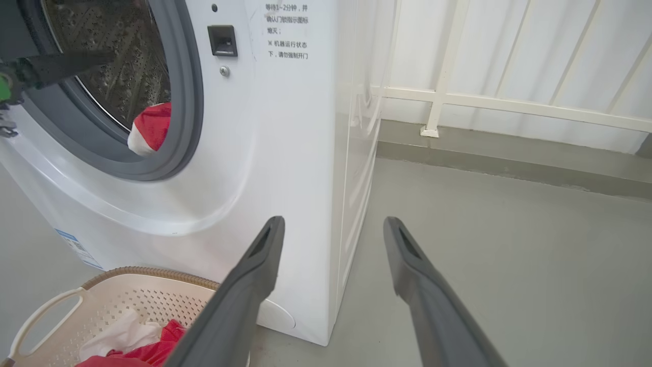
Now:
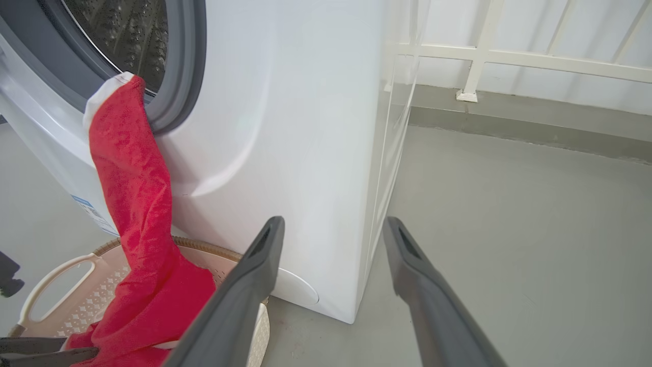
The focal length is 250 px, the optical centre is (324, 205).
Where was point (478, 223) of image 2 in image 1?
[440, 248]
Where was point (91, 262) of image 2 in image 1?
[80, 295]
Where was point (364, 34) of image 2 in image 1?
[320, 132]
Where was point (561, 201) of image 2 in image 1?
[512, 226]
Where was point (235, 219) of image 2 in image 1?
[220, 254]
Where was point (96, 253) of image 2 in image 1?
[84, 286]
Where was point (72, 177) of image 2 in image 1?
[62, 214]
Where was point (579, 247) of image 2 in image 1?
[527, 268]
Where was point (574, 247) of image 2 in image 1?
[523, 268]
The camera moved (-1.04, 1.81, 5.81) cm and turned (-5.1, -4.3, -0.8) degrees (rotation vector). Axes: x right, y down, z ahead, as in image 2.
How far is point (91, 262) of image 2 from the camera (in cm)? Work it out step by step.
In image 1: (80, 295)
Lens distortion: too large to triangulate
Estimated depth: about 36.6 cm
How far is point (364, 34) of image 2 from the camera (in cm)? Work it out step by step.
In image 1: (320, 132)
Lens distortion: small
Corrected for the turn = (320, 132) rotated by (5.1, 4.3, 0.8) degrees = (340, 107)
Shift in y = 107 - 34 = 73 px
Pixels from centre = 107 - 205 = -98 px
Depth = (focal length * move down - pixels from centre * move ahead) / shift = (250 * 1.81 - (-98) * 5.81) / 73 = (452.5 - (-569.38)) / 73 = 1021.88 / 73 = 14.0 cm
